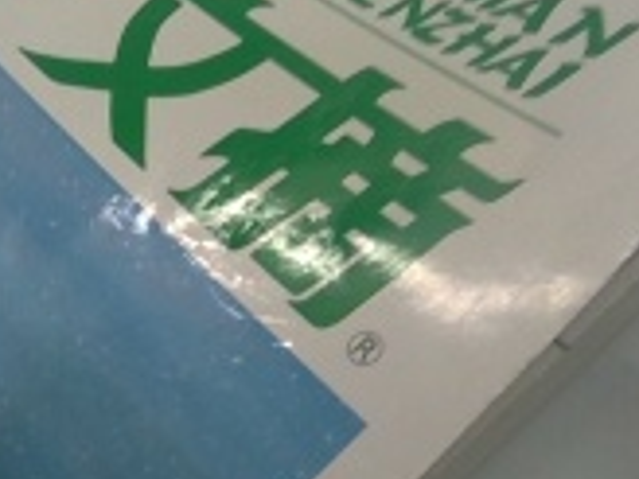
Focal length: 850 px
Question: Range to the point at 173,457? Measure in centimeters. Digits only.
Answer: 9.2

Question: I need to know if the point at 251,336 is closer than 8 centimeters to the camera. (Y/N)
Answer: N

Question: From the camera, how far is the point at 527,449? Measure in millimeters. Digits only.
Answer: 105

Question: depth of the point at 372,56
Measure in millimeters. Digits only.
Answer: 115

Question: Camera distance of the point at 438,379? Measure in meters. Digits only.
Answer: 0.094

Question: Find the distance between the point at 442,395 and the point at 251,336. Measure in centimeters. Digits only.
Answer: 2.3

